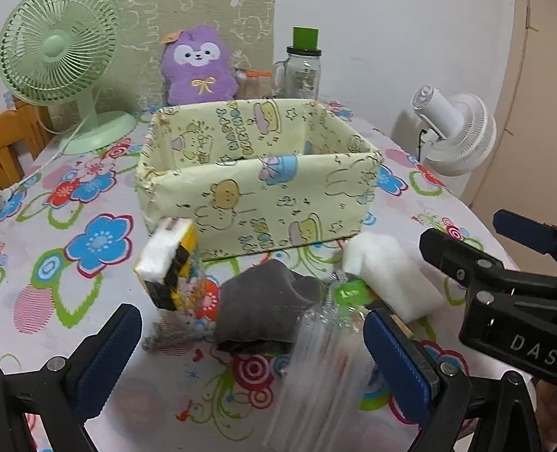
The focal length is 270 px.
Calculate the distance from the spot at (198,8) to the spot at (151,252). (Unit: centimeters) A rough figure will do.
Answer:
57
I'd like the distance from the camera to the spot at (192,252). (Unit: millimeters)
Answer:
177
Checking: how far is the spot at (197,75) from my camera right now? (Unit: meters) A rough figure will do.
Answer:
0.44
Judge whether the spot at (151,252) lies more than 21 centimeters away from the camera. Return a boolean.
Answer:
False
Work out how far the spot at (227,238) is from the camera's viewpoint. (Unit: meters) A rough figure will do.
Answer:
0.22
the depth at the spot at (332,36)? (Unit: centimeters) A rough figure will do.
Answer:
57
